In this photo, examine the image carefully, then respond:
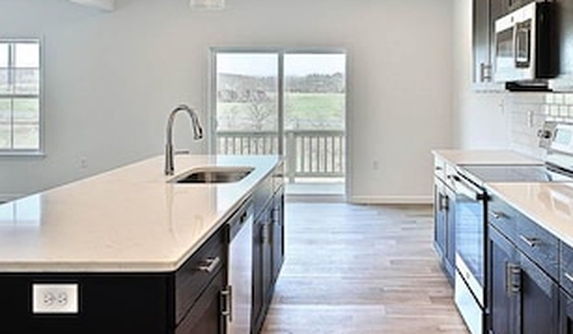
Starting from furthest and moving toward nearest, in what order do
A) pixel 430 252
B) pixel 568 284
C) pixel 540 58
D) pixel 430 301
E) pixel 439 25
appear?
pixel 439 25, pixel 430 252, pixel 430 301, pixel 540 58, pixel 568 284

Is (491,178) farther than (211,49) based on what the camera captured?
No

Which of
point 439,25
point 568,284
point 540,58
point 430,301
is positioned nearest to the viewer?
point 568,284

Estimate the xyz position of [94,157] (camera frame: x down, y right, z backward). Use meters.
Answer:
(-0.14, -2.33, -7.74)

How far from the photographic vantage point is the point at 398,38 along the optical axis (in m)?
7.26

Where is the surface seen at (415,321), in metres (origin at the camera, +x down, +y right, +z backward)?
(0.88, 0.75, -3.64)

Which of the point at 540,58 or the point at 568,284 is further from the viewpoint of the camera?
the point at 540,58

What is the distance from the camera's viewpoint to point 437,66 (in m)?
7.24

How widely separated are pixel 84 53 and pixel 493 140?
16.3 ft

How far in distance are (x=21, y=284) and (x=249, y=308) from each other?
4.57ft

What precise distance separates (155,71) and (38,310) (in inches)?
239

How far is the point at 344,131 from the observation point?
7.47 metres

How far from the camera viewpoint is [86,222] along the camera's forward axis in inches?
85.5

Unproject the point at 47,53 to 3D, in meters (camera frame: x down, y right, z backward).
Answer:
(-1.41, -2.92, -7.66)

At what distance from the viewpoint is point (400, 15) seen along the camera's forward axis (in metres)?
7.22

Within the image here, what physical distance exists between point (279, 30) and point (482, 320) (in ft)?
16.4

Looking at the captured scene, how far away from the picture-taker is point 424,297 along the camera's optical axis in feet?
13.3

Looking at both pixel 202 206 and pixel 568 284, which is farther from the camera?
pixel 202 206

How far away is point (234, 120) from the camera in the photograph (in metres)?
7.56

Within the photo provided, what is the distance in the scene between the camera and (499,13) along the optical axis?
3.86m

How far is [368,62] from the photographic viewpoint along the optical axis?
7.32 metres

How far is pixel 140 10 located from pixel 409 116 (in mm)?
3514

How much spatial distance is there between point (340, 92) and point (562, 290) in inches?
223
